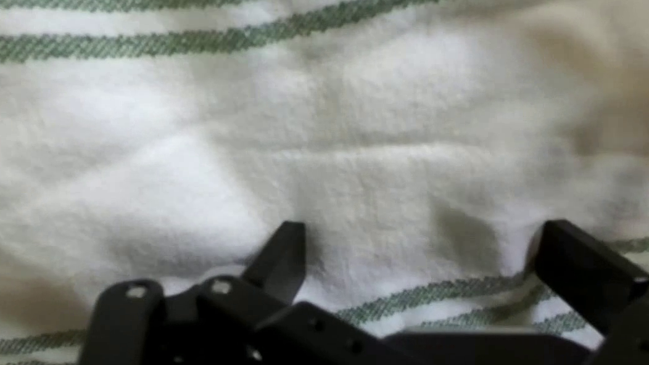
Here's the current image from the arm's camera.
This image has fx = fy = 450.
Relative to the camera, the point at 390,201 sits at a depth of 6 inches.
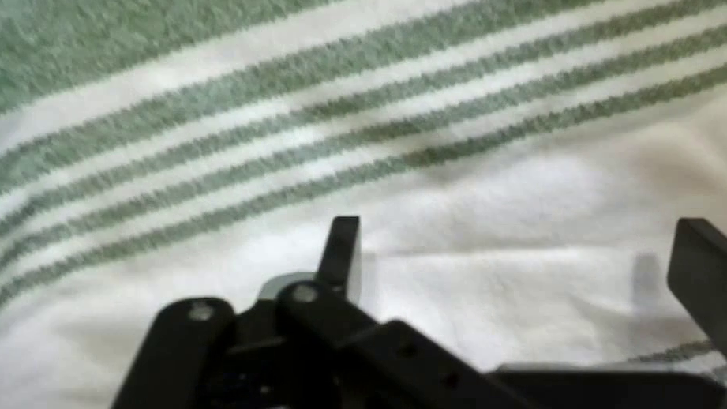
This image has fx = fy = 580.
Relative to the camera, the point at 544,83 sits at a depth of 7 inches.
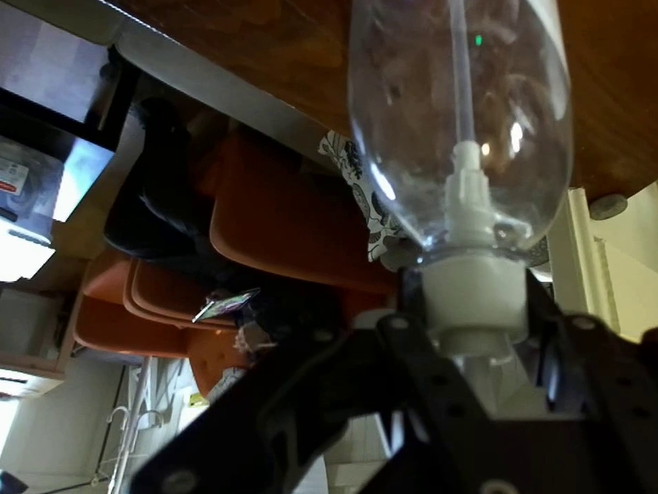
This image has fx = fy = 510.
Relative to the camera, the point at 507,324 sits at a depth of 5 inches.
